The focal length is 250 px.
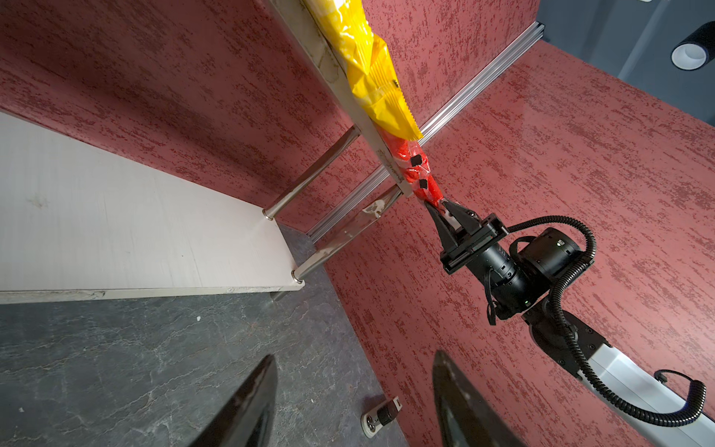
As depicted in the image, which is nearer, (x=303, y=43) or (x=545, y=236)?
(x=303, y=43)

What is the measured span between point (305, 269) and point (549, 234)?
1.357ft

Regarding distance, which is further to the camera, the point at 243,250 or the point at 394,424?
the point at 394,424

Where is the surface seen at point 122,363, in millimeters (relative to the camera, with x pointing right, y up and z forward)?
(-247, -138, 262)

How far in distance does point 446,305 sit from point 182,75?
2.442 feet

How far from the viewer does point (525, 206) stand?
673 millimetres

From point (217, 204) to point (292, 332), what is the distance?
0.274m

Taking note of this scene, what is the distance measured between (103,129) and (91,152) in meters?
0.148

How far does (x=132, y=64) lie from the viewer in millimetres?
368

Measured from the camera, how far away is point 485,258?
361mm

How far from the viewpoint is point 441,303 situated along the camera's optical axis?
27.68 inches

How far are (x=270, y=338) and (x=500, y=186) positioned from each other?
0.680m

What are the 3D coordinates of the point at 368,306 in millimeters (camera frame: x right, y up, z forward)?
(32, -242, 791)

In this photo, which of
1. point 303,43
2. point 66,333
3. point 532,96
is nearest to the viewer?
point 303,43

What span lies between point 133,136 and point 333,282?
0.629 m

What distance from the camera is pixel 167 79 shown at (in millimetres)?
400

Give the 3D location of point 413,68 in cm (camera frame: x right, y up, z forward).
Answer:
(13.9, 36.4, 63.1)

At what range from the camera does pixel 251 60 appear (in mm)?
438

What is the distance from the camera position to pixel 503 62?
2.530 feet

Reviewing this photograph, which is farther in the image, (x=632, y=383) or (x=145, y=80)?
(x=145, y=80)

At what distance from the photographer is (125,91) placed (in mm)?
386

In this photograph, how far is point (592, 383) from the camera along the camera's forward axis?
10.99 inches

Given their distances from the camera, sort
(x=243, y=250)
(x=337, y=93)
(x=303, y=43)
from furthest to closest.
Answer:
1. (x=243, y=250)
2. (x=337, y=93)
3. (x=303, y=43)
